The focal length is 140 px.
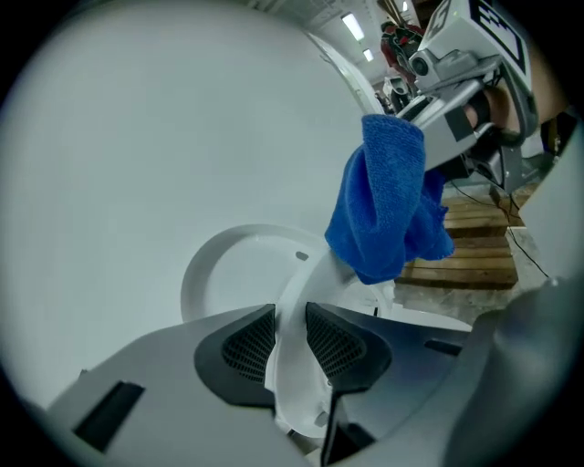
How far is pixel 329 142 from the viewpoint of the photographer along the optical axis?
0.639m

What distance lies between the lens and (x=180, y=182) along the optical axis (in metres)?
0.245

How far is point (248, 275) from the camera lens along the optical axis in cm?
27.2

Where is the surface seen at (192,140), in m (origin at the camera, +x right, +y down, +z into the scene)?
(-0.240, -0.230, 0.257)

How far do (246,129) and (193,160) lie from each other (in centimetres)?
19.1

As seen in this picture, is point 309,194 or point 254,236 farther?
point 309,194

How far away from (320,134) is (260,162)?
1.410ft

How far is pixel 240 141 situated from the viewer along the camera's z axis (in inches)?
13.26

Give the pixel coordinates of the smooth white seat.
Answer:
(316,274)

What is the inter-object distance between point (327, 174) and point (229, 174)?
434mm

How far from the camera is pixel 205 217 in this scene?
11.08 inches

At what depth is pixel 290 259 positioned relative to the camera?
1.094 ft

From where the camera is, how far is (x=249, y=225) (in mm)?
269

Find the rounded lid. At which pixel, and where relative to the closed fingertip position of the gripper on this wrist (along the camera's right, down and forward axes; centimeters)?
[227,264], offset (-13.3, 0.6, 14.5)

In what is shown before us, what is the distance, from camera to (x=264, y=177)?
0.384 meters

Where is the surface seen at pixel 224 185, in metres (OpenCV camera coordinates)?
(-0.164, -0.121, 0.311)

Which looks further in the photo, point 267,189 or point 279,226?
point 267,189

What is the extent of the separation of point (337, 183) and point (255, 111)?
18.26 inches

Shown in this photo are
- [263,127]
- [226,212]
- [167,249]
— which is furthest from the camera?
[263,127]
